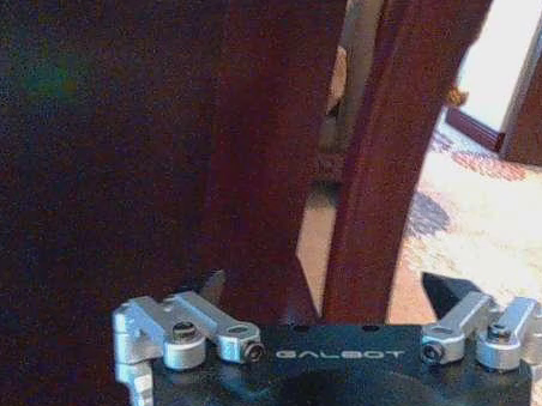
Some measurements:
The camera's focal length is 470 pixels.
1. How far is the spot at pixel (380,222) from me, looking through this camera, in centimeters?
About 45.3 centimeters.
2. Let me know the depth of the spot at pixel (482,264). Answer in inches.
About 44.8 inches.
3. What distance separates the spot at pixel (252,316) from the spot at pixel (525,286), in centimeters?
About 68.8 centimeters.
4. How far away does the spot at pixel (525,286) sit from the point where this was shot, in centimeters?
About 107.0 centimeters.
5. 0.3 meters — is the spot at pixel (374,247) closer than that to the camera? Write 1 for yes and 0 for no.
0
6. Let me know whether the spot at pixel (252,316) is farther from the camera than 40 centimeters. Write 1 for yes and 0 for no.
1
